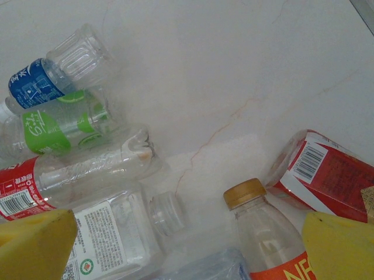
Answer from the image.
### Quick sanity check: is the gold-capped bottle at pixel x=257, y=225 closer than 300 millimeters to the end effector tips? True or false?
True

